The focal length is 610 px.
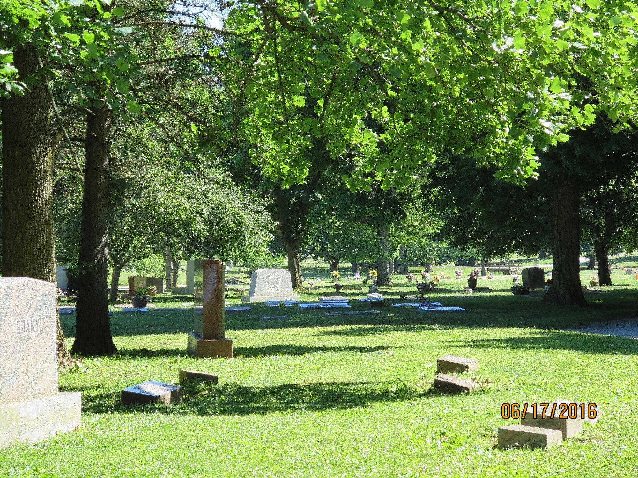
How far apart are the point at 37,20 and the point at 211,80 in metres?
6.51

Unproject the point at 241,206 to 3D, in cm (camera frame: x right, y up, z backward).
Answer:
(-375, 158, -2989)

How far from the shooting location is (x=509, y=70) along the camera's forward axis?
25.4 ft

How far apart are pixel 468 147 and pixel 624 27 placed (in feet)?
13.7

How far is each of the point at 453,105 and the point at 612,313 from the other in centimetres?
1536

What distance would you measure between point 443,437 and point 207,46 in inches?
365

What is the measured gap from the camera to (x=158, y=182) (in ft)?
85.1

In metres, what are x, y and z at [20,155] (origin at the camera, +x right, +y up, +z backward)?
(-4.09, 1.15, -8.41)

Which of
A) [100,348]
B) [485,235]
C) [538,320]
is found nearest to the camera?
[100,348]

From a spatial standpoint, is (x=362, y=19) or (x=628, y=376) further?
(x=628, y=376)

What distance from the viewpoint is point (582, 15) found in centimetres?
647

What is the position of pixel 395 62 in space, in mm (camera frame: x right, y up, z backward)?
(888, 2056, -7129)

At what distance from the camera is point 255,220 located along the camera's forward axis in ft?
101

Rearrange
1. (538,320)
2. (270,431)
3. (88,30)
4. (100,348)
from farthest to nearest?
(538,320) → (100,348) → (88,30) → (270,431)

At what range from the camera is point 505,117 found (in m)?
9.27

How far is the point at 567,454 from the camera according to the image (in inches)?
198

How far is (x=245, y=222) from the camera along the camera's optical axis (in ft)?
95.4

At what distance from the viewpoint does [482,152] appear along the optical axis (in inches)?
370

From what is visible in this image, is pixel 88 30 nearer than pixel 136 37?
Yes

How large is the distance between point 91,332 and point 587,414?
9087 mm

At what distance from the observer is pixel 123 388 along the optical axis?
834 cm

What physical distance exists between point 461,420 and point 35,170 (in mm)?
6497

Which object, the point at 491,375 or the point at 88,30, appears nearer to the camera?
the point at 88,30
